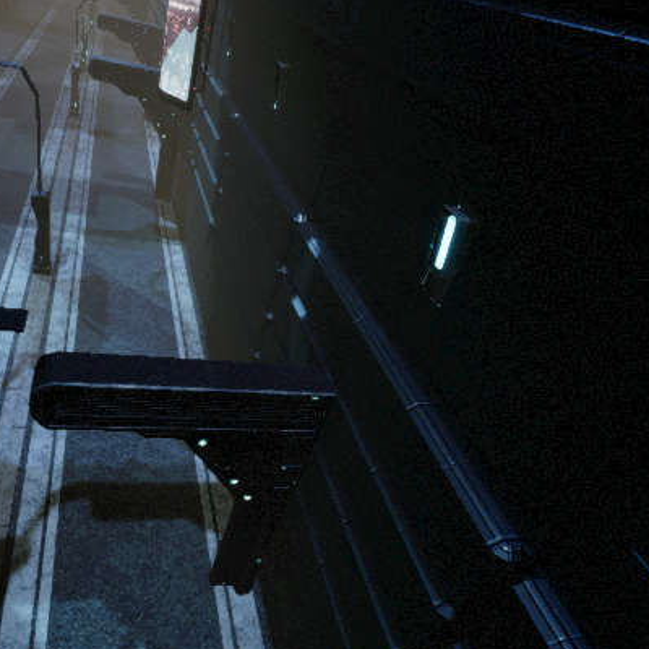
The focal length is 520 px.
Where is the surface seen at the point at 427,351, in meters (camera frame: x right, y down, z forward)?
(1.00, 0.30, 5.41)

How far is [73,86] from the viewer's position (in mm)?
27711

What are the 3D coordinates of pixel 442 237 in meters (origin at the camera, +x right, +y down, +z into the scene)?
(1.05, -0.78, 5.16)

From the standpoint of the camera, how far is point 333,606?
6192 millimetres

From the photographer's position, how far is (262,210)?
10.2m

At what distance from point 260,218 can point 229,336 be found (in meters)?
3.30

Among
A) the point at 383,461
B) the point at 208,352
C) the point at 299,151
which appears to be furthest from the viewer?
the point at 208,352

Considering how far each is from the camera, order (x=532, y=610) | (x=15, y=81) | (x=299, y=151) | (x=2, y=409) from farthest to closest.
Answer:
(x=15, y=81) > (x=2, y=409) > (x=299, y=151) > (x=532, y=610)

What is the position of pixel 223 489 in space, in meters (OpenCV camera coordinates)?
(-2.21, 3.59, 10.77)

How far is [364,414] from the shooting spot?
5.98 metres

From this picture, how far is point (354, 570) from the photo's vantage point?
5.82 meters

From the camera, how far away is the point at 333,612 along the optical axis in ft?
20.2

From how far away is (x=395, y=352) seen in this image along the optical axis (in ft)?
19.4

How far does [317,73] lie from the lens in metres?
8.77

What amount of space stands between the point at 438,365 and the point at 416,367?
583 mm

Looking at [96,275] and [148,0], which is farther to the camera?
[148,0]

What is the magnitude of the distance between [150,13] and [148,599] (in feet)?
149

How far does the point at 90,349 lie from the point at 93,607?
7079 millimetres

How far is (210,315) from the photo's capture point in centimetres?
1477

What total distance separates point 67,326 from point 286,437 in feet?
31.5

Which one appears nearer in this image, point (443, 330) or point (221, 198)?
point (443, 330)

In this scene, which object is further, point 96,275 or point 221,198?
point 96,275

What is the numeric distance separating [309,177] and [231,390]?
4207mm
